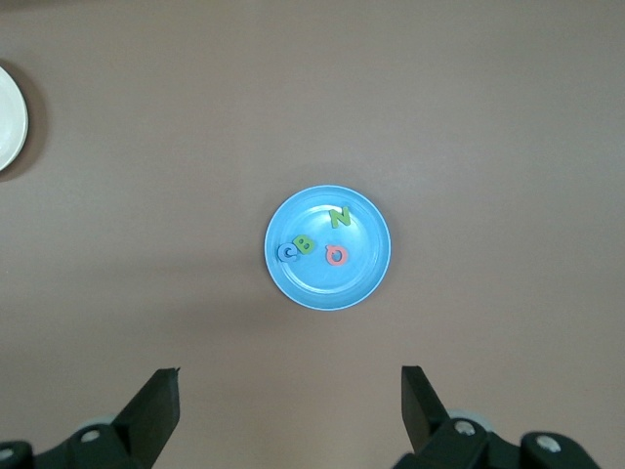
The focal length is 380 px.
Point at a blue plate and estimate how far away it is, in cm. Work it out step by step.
Pixel: (328, 238)
Endpoints: (265, 248), (390, 248)
Span in the image = 390 − 265 = 125 px
Actual span ≈ 19.7 cm
Depth = focal length × actual span / span in the image = 380 × 19.7 / 125 = 59.9 cm
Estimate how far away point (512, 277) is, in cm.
61.8
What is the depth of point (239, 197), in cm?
61.1
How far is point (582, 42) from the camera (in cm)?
58.4
